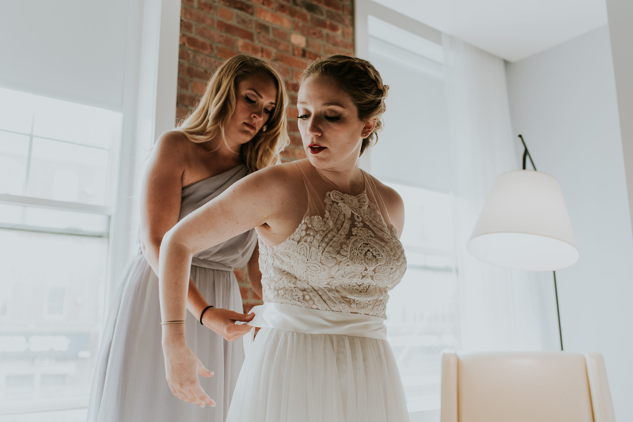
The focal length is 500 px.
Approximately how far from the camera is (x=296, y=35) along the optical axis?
3.21 meters

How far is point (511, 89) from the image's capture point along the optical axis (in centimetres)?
462

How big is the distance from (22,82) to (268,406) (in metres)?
2.10

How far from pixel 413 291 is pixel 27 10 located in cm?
291

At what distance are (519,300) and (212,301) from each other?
317 cm

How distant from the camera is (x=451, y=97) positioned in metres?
4.09

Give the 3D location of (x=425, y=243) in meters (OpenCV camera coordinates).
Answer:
(0.85, 0.25, 3.85)

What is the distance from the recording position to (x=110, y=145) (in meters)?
2.62

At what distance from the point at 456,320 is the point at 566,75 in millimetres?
2264

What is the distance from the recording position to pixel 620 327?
3.60m

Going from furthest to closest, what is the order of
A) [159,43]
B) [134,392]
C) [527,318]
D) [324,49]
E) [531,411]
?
1. [527,318]
2. [324,49]
3. [159,43]
4. [531,411]
5. [134,392]

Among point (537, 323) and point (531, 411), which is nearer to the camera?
point (531, 411)

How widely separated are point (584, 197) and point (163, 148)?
3.54 m

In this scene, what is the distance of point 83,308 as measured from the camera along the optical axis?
242cm

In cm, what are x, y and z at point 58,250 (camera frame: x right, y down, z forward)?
(-125, 19, 242)

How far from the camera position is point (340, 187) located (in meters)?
1.32

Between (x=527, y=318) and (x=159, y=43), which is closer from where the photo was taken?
(x=159, y=43)

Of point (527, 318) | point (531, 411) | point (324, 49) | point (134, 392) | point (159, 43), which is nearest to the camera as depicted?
point (134, 392)

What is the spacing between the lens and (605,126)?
3.85 meters

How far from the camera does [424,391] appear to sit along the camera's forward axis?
3.54 metres

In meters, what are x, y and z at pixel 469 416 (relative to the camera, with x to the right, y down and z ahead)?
(0.66, 0.88, 2.13)

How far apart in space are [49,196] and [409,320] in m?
2.46
